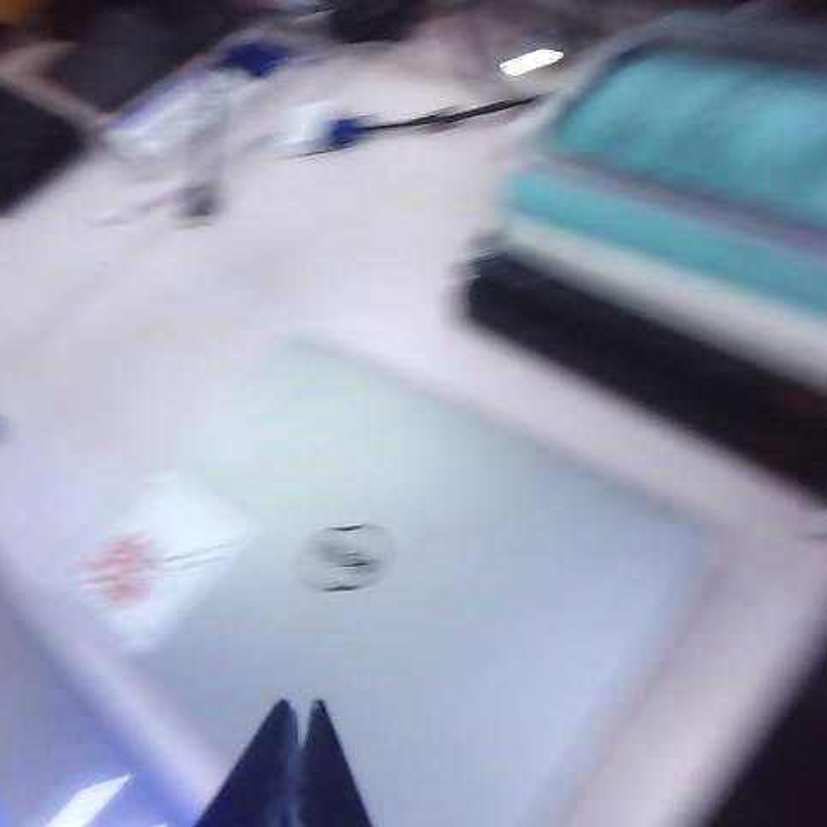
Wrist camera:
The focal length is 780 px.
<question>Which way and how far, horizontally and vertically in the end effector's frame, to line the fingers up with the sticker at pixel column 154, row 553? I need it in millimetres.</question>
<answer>The gripper should go 137 mm left and 248 mm down.</answer>
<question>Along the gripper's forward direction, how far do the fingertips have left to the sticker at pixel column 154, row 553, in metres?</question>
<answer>0.303 m along the approach axis.</answer>
